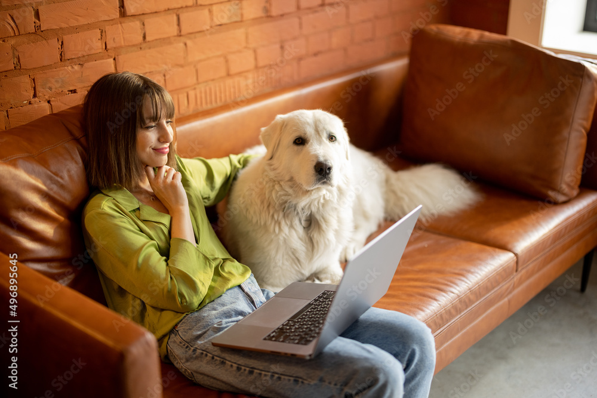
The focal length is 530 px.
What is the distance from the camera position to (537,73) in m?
2.43

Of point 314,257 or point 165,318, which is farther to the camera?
point 314,257

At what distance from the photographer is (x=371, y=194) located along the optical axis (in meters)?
2.39

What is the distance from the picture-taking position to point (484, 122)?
2557 millimetres

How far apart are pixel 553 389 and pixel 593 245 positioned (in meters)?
0.85

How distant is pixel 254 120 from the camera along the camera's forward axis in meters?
2.38

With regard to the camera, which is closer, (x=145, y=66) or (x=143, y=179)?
(x=143, y=179)

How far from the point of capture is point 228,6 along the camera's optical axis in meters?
2.41

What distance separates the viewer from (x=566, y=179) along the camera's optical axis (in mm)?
2428

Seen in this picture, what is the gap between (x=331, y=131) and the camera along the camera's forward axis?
6.05 feet

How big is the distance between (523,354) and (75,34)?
2238 millimetres

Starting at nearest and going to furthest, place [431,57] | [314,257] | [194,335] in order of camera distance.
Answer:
[194,335]
[314,257]
[431,57]

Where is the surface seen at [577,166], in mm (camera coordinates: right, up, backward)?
(1291, 149, -2459)

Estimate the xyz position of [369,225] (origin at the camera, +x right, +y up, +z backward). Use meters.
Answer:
(0.32, -0.12, -2.36)

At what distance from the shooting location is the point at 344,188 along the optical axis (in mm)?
1947

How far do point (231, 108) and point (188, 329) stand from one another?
1.13 metres

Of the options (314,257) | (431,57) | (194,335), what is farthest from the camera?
(431,57)

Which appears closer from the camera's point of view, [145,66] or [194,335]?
[194,335]

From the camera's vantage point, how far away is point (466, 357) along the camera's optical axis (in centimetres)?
232

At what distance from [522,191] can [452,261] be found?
2.42 feet

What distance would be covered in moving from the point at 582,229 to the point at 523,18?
1.49 m

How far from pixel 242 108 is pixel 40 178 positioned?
1061 mm

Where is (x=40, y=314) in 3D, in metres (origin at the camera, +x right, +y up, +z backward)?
(-0.57, -0.26, -1.18)
